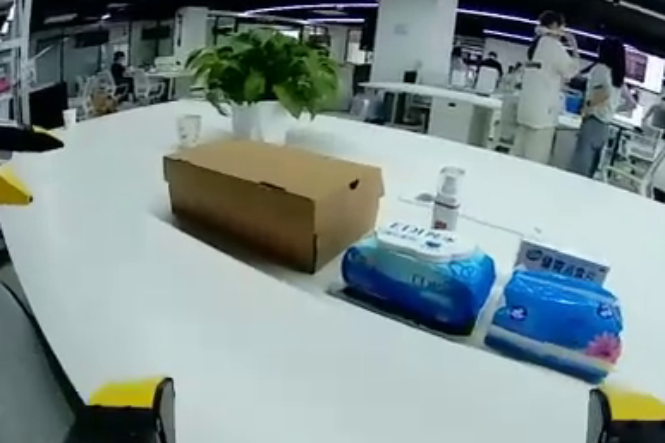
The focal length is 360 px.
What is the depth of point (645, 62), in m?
2.44
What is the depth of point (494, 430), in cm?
23.3
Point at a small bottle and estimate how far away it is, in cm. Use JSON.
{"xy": [445, 203], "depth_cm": 42.2}
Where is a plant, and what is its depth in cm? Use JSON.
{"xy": [263, 66], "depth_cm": 74.0}
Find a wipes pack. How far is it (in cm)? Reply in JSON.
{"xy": [420, 272], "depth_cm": 34.1}
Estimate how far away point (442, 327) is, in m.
0.34
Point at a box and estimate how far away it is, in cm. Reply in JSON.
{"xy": [292, 203], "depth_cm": 38.1}
